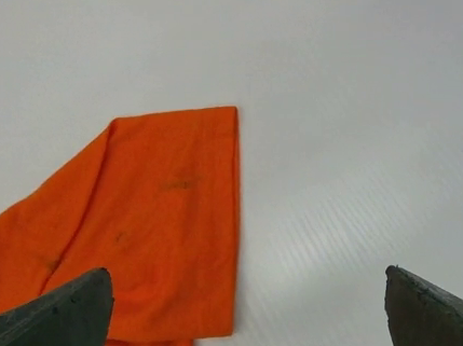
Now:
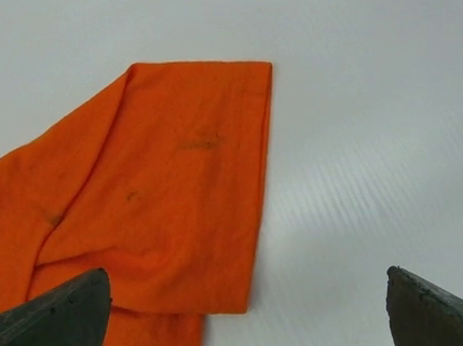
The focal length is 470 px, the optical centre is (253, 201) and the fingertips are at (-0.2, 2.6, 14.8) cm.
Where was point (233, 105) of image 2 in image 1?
[205, 147]
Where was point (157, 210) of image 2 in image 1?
[143, 248]
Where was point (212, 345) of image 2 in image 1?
out of view
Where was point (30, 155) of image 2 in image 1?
[27, 209]
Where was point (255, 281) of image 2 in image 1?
[238, 306]
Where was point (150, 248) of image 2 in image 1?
[139, 282]
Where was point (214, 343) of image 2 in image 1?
out of view
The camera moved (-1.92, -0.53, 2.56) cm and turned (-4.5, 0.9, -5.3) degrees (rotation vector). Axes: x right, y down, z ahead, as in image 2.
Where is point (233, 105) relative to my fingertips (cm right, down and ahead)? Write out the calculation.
Match in image 1: (205, 147)
Lens distortion: small
With the camera's turn undone = (205, 147) rotated by (4.5, -0.9, 5.3) degrees = (204, 104)
Shift in x = 204 − 233 = -29 px
Pixels from centre = 204 − 253 = -49 px
Depth = (focal length × move right − pixels from centre × move ahead) ÷ shift = (470 × (-1.92) − (-49) × 2.56) ÷ (-29) = (-902.4 − (-125.44)) ÷ (-29) = -776.96 ÷ (-29) = 26.8 cm
Right of the camera = (x − centre x) × depth ÷ focal length = (233 − 253) × 26.8 ÷ 470 = -1.1 cm
Down from the camera = (y − centre y) × depth ÷ focal length = (105 − 201) × 26.8 ÷ 470 = -5.5 cm
From the fingertips = (right, down, depth) − fingertips = (-1.1, -5.5, 26.8) − (-0.2, 2.6, 14.8) = (-0.9, -8.1, 12.0) cm
Between the fingers? no
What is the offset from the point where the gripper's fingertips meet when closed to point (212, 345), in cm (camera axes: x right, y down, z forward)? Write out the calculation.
Match in image 1: out of view, so can't triangulate
Depth by eye ≈ 26.0 cm
Right of the camera = (x − centre x) × depth ÷ focal length = (212 − 253) × 26.0 ÷ 470 = -2.3 cm
Down from the camera = (y − centre y) × depth ÷ focal length = (345 − 201) × 26.0 ÷ 470 = 8.0 cm
From the fingertips = (right, down, depth) − fingertips = (-2.3, 8.0, 26.0) − (-0.2, 2.6, 14.8) = (-2.1, 5.4, 11.2) cm
Between the fingers? no
